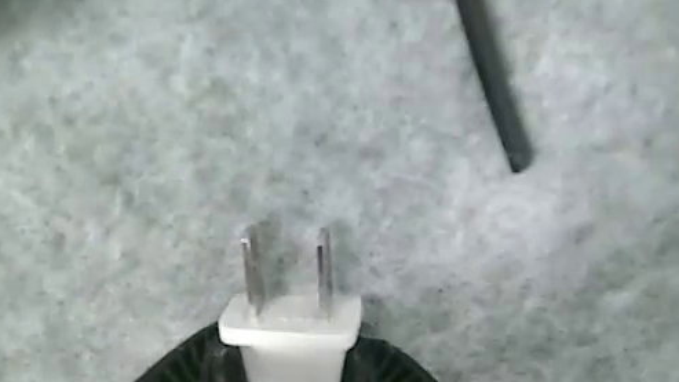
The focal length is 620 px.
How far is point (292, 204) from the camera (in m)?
0.117
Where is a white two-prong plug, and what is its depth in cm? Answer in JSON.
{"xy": [294, 338], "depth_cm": 11.6}
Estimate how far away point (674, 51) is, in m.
0.100
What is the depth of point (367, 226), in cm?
11.8
